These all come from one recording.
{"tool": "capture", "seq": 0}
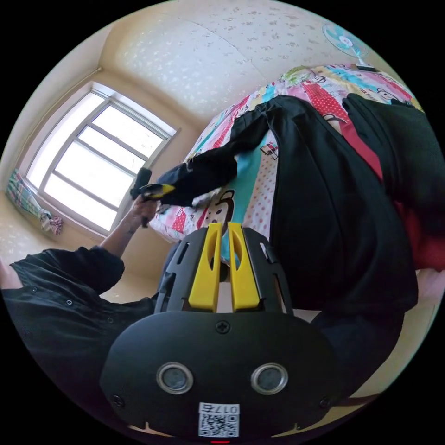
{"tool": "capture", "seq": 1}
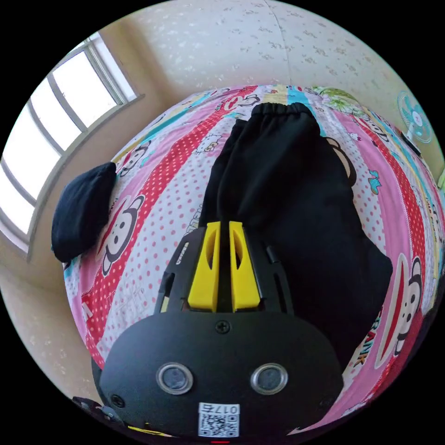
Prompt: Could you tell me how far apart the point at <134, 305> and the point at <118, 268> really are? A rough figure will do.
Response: ~11 cm

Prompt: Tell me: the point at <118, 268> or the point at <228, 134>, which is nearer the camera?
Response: the point at <118, 268>

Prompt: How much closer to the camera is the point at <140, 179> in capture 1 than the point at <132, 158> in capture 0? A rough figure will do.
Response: 127 cm

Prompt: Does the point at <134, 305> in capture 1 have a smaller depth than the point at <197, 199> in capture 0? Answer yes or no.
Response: yes

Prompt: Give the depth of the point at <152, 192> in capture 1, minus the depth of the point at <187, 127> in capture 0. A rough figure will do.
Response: -154 cm

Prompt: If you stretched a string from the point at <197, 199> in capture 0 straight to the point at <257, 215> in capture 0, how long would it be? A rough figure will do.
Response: ~38 cm

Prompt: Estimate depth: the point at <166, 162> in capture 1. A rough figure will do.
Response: ~36 cm

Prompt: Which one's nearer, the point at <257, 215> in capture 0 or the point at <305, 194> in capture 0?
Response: the point at <305, 194> in capture 0

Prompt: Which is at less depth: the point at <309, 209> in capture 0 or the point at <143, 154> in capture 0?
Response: the point at <309, 209> in capture 0

